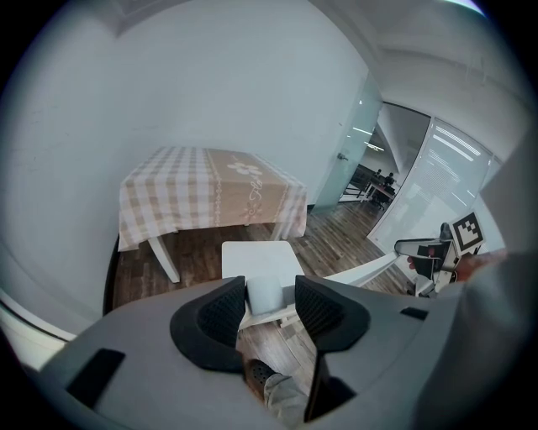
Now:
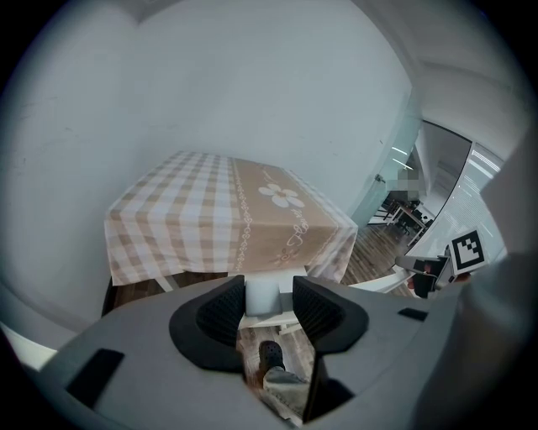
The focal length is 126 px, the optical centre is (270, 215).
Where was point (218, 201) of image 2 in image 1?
[199, 171]
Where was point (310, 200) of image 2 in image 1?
[268, 171]
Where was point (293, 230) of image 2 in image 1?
[251, 186]
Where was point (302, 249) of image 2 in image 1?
[263, 204]
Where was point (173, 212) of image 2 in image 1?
[171, 176]
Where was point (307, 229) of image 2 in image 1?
[261, 185]
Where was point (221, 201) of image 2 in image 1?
[200, 171]
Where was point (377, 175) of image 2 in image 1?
[339, 154]
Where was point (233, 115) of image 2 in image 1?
[203, 113]
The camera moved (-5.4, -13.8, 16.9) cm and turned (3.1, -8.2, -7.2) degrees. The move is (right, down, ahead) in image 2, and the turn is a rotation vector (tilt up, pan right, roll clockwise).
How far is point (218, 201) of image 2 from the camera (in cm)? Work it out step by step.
Same point in image 1: (199, 171)
Lens distortion: too large to triangulate
Depth by eye: about 31.6 cm
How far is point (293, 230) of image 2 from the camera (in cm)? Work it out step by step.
Same point in image 1: (251, 186)
Lens distortion: small
With the camera's turn undone = (251, 186) rotated by (-3.1, 8.2, 7.2) degrees = (273, 192)
Disparity in y = 192 - 230 = -38 px
Pixels from centre = 192 - 215 = -23 px
Depth = (focal length * move down - pixels from centre * move ahead) / disparity = (126 * (-13.8) - (-23) * 16.9) / (-38) = (-1738.8 - (-388.7)) / (-38) = -1350.1 / (-38) = 35.5 cm
